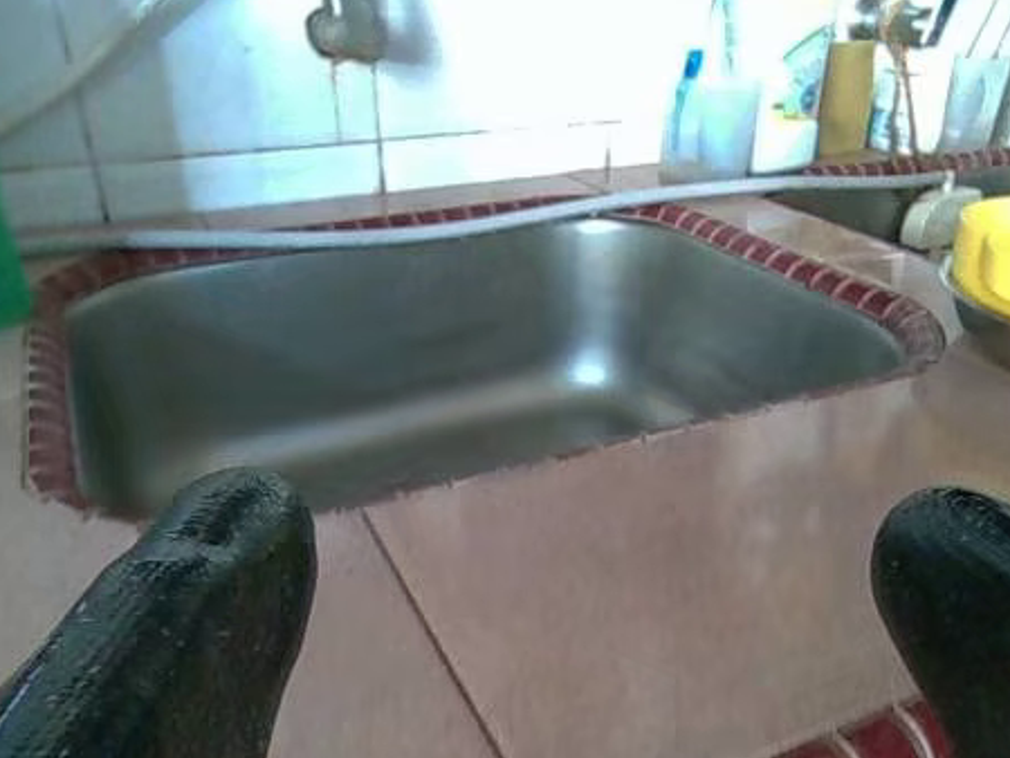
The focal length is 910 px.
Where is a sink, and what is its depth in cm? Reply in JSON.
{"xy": [465, 348], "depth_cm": 66.9}
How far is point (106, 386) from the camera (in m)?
0.518
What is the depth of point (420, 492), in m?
0.315
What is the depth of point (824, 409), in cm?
37.2
